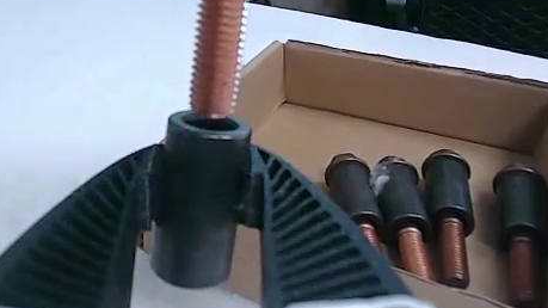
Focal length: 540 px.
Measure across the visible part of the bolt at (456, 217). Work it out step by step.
Actual size ≈ 1.5 cm
Edge pixels: (434, 222), (472, 215)
Apparent size = √((472 − 434)² + (222 − 215)²) = 39 px
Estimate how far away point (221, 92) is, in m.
0.12
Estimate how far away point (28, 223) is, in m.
0.25
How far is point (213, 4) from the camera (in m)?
0.11
